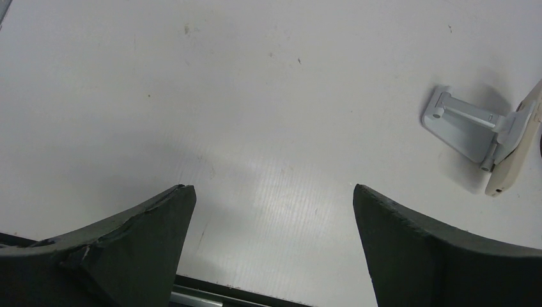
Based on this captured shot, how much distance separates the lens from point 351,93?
1.142ft

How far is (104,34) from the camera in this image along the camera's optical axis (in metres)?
0.287

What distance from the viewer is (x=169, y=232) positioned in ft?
0.384

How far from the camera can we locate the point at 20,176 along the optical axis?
10.30 inches

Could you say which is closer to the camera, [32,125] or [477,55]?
[32,125]

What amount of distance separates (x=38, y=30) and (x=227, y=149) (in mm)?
222

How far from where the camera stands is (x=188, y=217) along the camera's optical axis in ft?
0.468

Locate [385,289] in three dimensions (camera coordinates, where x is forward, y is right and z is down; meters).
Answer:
(0.106, 0.043, 0.051)

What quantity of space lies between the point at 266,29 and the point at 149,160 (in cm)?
20.1

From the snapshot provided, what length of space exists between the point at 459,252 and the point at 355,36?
1.137ft

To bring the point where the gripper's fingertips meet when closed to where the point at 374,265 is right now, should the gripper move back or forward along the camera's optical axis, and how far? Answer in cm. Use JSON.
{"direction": "back", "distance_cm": 3.2}

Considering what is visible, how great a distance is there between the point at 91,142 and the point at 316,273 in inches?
11.07

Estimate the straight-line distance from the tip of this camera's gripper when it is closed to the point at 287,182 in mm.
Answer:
173

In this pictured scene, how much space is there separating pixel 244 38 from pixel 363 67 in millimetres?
154

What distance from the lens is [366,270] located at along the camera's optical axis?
336mm

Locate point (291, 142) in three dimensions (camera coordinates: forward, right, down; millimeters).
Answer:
(325, 19, -16)

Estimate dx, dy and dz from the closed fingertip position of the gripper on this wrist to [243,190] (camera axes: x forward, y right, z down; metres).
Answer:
(0.159, -0.033, 0.020)

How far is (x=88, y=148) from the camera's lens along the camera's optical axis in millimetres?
276

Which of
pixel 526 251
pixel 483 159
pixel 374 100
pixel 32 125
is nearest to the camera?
pixel 526 251

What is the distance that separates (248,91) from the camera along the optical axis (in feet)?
1.043

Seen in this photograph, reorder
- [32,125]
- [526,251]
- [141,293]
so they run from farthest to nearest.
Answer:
[32,125] → [141,293] → [526,251]

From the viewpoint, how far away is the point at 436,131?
1.202 ft

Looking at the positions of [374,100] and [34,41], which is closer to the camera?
[34,41]

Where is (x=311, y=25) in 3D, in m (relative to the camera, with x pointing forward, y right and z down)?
(0.342, 0.046, -0.162)

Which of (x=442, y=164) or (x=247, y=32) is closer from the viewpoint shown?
(x=247, y=32)

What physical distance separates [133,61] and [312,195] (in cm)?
24.5

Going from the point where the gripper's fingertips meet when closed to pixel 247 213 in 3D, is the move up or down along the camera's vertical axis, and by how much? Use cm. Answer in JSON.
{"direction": "down", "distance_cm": 4.5}
